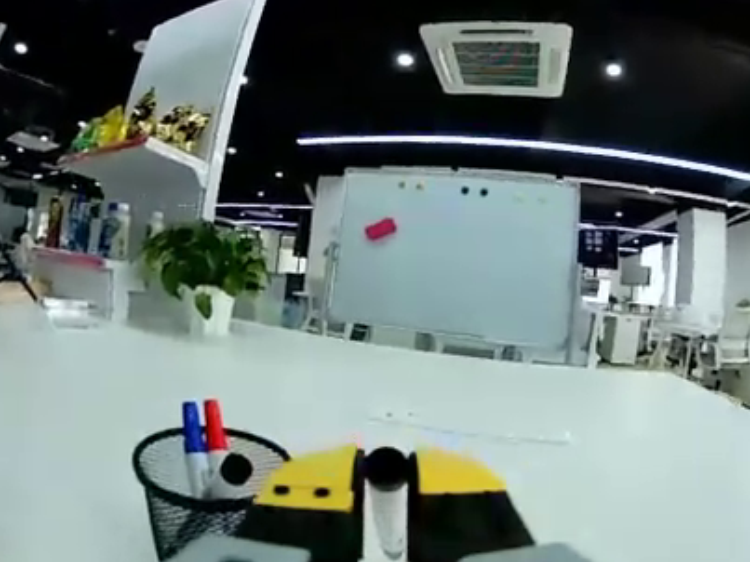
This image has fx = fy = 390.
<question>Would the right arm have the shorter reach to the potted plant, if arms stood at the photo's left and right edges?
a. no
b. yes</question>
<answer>a</answer>
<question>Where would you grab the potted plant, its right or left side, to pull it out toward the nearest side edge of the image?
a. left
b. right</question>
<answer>a</answer>
